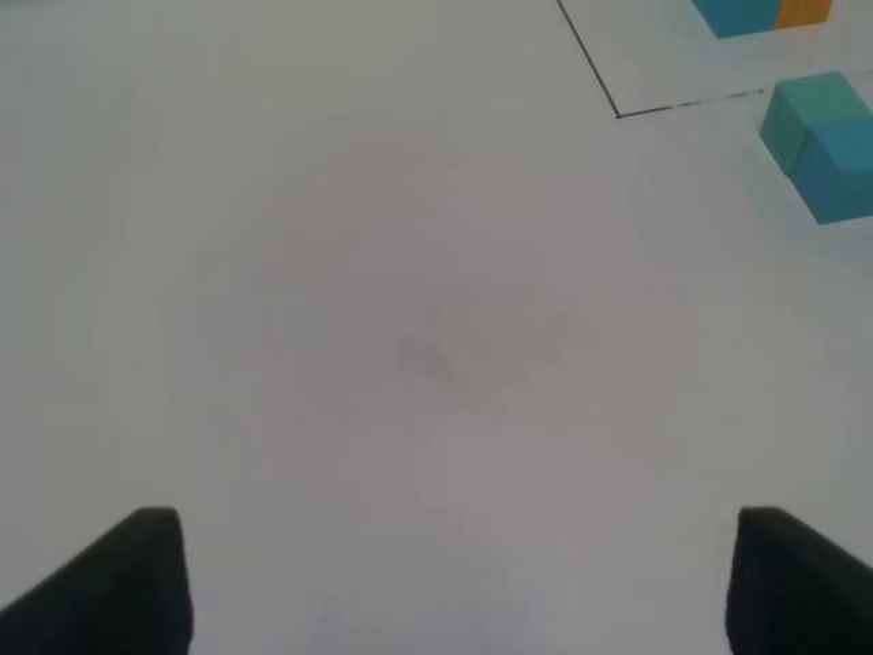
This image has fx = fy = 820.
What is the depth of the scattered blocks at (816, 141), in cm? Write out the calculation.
True size ≈ 8.7 cm
Opposite edges: (816, 75), (816, 220)
Size in the image = 220 - 75 = 145 px
Depth = focal length × true size / size in the image = 820 × 8.7 / 145 = 49.2 cm
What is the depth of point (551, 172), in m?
0.503
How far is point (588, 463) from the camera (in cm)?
38.3
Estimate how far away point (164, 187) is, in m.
0.497
